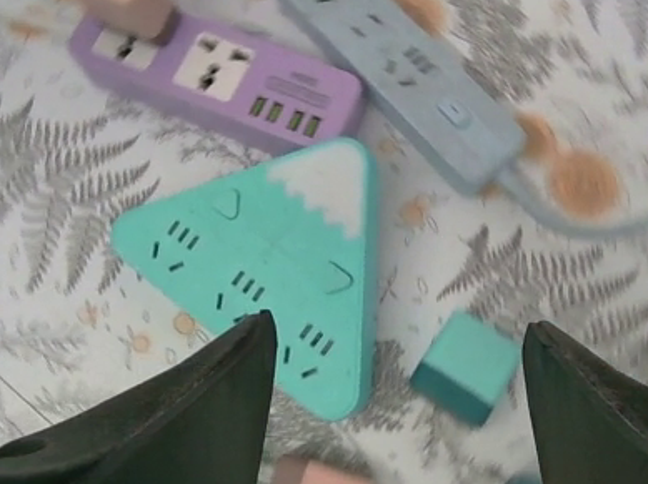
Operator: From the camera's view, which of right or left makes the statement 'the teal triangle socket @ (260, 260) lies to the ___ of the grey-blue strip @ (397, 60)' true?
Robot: left
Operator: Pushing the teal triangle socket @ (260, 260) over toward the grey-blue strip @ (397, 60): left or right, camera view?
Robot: right
